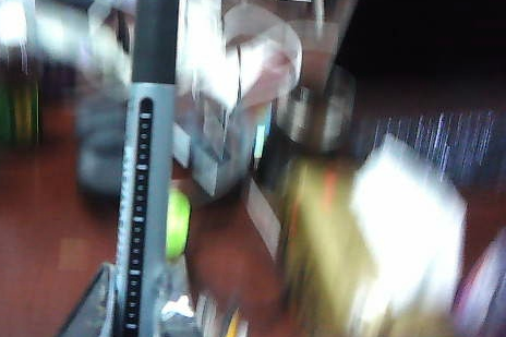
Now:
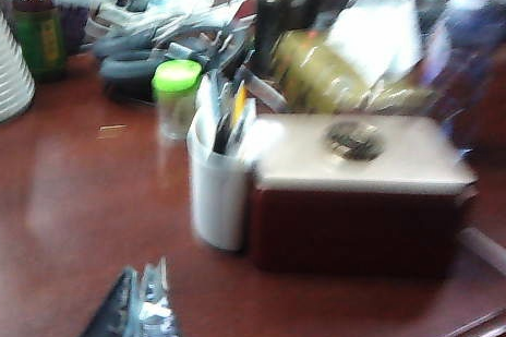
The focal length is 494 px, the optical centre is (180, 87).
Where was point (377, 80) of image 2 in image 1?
[401, 302]
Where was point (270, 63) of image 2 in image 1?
[277, 181]
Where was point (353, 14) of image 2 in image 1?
[386, 169]
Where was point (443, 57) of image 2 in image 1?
[485, 298]
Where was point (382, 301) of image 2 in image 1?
out of view
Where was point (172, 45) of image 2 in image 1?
hidden
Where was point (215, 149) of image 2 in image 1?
out of view
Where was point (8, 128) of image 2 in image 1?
out of view
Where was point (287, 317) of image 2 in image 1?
out of view
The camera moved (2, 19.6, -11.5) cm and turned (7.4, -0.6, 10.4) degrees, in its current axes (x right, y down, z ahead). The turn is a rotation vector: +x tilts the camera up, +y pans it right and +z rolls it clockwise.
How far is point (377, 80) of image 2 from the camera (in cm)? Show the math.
In image 1: (401, 302)
Lens distortion: small
Corrected for the turn = (401, 302) rotated by (-7.4, 0.6, -10.4) degrees = (465, 335)
Parallax in y = 335 - 80 = 255 px
Pixels from centre = 335 - 87 = 248 px
Depth = (focal length × move down - pixels from centre × move ahead) / parallax = (494 × 19.6 - 248 × (-11.5)) / 255 = (9682.4 - (-2852)) / 255 = 12534.4 / 255 = 49.2 cm
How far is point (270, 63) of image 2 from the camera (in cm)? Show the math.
In image 1: (277, 181)
Lens distortion: small
Corrected for the turn = (277, 181) rotated by (-7.4, 0.6, -10.4) degrees = (307, 229)
Parallax in y = 229 - 63 = 166 px
Pixels from centre = 229 - 87 = 142 px
Depth = (focal length × move down - pixels from centre × move ahead) / parallax = (494 × 19.6 - 142 × (-11.5)) / 166 = (9682.4 - (-1633)) / 166 = 11315.4 / 166 = 68.2 cm
